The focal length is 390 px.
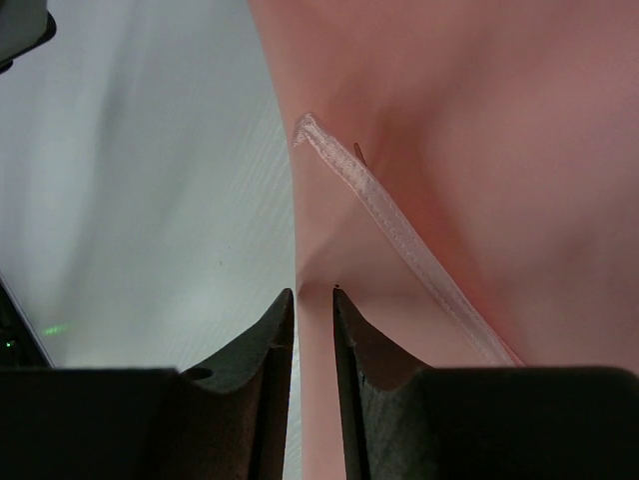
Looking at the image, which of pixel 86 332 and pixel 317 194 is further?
pixel 86 332

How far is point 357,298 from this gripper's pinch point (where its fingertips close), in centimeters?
2.1

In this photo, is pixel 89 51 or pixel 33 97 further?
pixel 33 97

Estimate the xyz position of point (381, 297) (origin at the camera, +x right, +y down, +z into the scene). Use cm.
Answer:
(2.5, 2.2, 15.3)

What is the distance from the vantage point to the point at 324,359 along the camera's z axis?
0.174 metres

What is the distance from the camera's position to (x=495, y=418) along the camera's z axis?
0.031m

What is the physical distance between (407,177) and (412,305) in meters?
0.048

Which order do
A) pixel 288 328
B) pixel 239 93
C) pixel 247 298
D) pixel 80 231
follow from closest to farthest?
pixel 288 328, pixel 239 93, pixel 247 298, pixel 80 231

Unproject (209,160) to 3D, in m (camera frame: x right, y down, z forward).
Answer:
(-0.058, -0.043, 0.209)

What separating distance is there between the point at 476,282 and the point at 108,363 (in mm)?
318

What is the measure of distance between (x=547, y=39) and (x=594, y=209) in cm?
5.2

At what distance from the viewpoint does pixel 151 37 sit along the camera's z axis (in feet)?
0.710

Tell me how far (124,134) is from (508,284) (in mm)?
239

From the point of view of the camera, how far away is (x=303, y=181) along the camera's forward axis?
16.6 centimetres

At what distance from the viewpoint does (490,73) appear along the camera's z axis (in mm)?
122

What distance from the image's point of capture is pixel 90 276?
1.039 ft

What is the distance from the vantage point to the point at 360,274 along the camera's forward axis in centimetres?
15.6

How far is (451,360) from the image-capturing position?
0.144 metres

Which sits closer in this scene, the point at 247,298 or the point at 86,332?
the point at 247,298

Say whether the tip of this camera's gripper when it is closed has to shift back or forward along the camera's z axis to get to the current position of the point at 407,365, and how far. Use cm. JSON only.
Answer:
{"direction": "back", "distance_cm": 7.2}

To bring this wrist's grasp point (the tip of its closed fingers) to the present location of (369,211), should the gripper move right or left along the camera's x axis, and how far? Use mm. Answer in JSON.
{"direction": "right", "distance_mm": 22}

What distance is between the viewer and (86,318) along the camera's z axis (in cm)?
33.8

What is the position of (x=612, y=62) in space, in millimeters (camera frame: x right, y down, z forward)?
(81, -49, 106)

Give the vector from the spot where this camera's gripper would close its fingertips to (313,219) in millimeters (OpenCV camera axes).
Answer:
(0, -30, 16)

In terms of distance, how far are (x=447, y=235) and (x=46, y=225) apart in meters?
0.358

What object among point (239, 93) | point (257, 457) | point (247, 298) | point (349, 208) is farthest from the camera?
point (247, 298)

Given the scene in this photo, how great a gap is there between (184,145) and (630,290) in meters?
0.209
